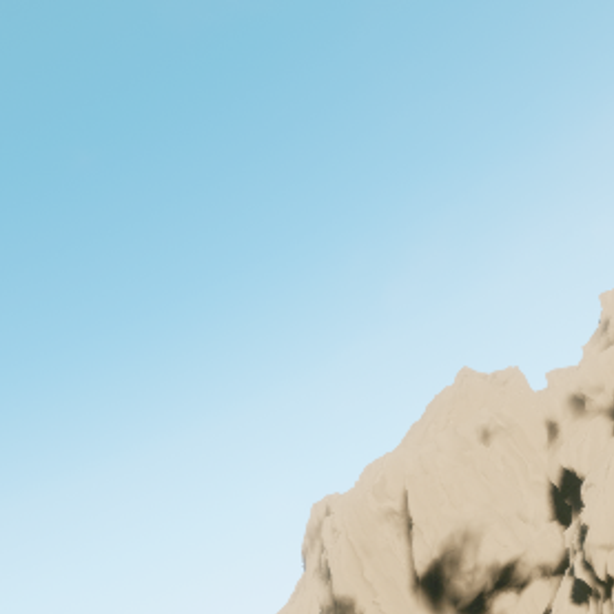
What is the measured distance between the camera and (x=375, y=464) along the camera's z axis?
7394 centimetres

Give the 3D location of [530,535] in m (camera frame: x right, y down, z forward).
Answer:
(22.32, 24.08, 73.91)

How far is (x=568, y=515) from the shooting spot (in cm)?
7912

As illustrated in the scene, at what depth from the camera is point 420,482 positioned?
231 ft

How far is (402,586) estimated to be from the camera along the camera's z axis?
6928 cm

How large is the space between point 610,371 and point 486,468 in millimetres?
15037

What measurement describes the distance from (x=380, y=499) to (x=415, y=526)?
419cm

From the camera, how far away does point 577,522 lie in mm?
71243

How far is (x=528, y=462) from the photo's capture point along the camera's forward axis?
264 ft

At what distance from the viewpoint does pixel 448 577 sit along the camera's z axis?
2762 inches

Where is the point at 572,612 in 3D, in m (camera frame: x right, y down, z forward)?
(22.01, 26.35, 60.43)

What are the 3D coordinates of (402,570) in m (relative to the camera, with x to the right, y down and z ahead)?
(9.25, 26.80, 69.43)

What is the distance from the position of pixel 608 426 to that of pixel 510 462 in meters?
11.4

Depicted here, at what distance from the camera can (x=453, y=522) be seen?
6893 cm

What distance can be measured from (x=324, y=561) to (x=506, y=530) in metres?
18.5

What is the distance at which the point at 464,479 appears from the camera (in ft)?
235
